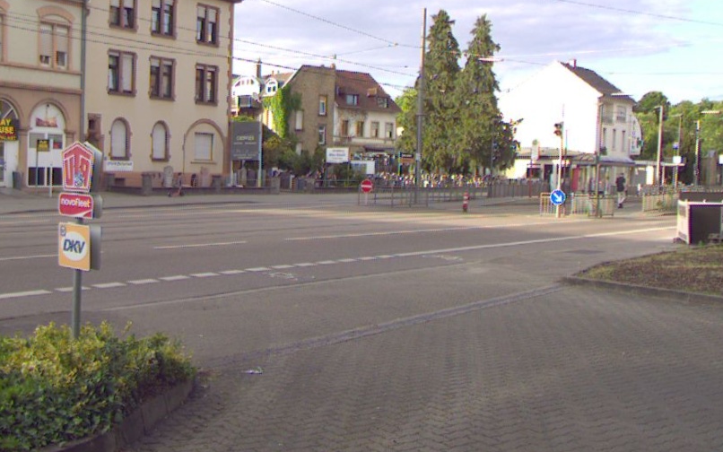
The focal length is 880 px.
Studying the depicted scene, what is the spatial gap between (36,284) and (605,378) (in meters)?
7.75

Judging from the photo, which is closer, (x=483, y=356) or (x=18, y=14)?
(x=483, y=356)

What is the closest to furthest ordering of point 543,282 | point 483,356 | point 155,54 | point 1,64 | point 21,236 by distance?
1. point 483,356
2. point 543,282
3. point 21,236
4. point 1,64
5. point 155,54

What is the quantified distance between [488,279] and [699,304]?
139 inches

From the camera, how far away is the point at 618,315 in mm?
11062

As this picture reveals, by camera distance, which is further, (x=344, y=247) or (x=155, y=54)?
(x=155, y=54)

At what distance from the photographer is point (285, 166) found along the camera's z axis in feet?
202

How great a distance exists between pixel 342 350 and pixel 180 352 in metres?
1.57

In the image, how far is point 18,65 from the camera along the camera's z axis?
39.2 metres

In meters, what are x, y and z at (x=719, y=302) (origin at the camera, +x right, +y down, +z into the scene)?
(4.26, 0.89, 11.83)

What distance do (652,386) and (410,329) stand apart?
9.50ft

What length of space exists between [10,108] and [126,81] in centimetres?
797

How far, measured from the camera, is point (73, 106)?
42.3 metres

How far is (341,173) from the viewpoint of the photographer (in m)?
61.3

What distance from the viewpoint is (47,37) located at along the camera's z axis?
40.8 m

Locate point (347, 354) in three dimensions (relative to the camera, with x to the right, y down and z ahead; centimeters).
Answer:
(-15, 115, 838)

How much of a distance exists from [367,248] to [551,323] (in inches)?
366

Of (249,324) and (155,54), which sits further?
(155,54)

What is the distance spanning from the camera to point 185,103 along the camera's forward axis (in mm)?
49864

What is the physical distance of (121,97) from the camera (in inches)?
1785

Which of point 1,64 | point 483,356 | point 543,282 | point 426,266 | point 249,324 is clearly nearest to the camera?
point 483,356

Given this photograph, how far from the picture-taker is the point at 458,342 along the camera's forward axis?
9.10 m

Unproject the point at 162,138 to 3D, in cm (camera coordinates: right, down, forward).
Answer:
(-1114, -471, 4845)
